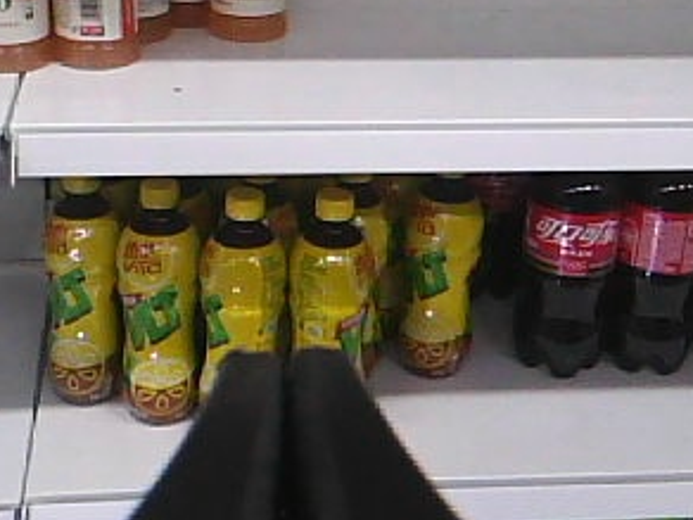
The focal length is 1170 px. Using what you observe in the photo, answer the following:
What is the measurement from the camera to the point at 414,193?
1.000m

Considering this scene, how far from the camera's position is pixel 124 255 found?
91.0cm

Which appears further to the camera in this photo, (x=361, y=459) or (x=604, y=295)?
(x=604, y=295)

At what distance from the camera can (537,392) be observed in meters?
1.046

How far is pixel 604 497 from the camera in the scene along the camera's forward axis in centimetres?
95.2

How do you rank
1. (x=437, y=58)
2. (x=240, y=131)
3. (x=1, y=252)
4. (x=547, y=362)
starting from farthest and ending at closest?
(x=1, y=252) → (x=547, y=362) → (x=437, y=58) → (x=240, y=131)

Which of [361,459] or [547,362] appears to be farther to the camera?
[547,362]

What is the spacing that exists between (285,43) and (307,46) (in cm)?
1.7

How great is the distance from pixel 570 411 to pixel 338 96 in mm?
368

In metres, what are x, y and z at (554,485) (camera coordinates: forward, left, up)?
(0.945, -0.159, -0.173)

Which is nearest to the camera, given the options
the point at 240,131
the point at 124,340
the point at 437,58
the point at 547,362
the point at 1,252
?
the point at 240,131

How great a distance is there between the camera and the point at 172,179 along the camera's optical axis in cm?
89.5

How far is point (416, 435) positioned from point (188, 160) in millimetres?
339

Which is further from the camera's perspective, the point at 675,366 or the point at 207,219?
the point at 675,366

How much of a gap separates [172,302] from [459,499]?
0.268 meters

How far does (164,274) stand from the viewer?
90.7cm

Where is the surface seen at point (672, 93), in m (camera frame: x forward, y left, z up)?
(0.867, -0.237, 0.122)

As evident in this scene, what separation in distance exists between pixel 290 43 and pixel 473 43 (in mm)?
149

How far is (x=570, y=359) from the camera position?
1057 millimetres

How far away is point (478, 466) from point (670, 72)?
0.341m

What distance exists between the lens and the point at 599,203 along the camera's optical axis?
3.263 feet

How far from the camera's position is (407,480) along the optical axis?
93 mm

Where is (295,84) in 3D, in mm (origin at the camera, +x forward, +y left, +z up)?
(843, 37, 127)
